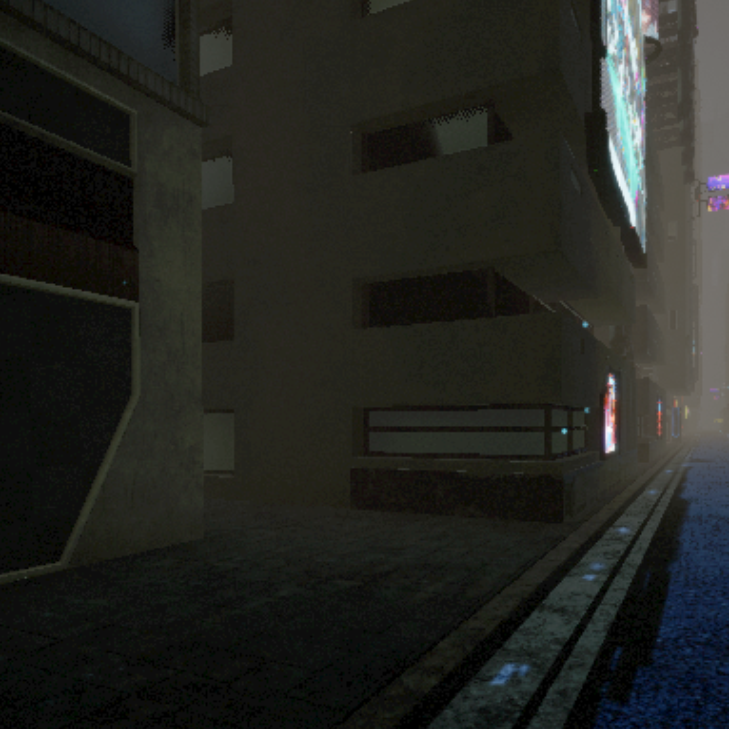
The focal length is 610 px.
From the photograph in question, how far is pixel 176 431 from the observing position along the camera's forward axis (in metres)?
8.52

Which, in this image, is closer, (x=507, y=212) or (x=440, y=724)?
(x=440, y=724)

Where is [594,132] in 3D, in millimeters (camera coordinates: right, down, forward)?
(4591, -4559, 12515)

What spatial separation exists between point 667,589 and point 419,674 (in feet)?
11.2

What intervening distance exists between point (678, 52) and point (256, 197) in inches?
909

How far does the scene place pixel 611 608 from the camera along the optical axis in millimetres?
5344

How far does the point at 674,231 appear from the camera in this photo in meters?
41.7

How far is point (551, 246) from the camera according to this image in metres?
10.3

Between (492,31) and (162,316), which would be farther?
(492,31)

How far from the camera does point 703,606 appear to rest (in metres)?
5.36

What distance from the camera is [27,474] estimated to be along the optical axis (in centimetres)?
672

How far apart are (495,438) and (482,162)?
16.0ft

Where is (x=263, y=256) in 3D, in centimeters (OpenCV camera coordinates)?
(-213, -224, 1331)

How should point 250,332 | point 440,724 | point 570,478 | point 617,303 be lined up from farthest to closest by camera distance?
1. point 617,303
2. point 250,332
3. point 570,478
4. point 440,724

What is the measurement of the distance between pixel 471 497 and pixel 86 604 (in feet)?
21.8

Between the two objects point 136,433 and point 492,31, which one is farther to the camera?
point 492,31

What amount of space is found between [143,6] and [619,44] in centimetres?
1162

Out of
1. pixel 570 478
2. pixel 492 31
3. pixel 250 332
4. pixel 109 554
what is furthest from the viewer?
pixel 250 332

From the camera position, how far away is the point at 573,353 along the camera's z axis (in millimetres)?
11012

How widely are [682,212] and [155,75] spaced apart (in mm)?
41315

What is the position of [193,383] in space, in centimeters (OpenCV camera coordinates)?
(-246, 31, 887)

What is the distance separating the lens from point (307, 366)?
12.5m

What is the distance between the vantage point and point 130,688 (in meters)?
3.71
